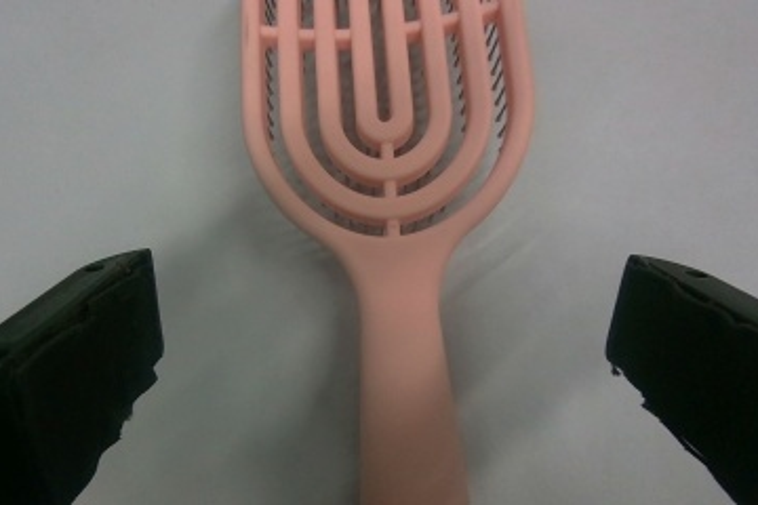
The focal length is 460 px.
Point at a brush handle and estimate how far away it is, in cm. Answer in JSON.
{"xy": [413, 474], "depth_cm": 10.1}
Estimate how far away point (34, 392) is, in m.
0.059
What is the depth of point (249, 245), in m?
0.147
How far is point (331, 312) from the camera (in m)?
0.140
